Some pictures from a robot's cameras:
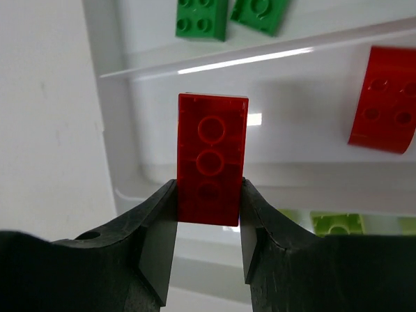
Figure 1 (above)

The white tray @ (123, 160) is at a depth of 25 cm.
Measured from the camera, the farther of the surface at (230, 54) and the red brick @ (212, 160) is the surface at (230, 54).
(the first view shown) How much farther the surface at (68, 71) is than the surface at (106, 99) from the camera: 6 cm.
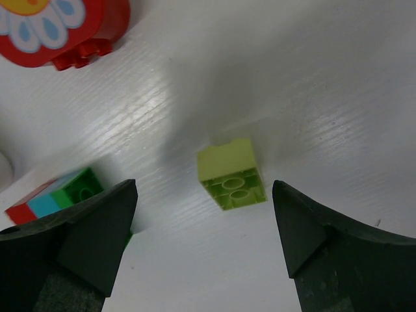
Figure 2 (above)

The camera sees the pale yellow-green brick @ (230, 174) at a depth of 14 cm.
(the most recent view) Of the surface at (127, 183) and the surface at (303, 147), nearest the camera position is the surface at (127, 183).
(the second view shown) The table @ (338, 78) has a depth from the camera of 14 cm.
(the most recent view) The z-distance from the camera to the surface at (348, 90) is 15 cm.
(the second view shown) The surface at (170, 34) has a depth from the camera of 14 cm.
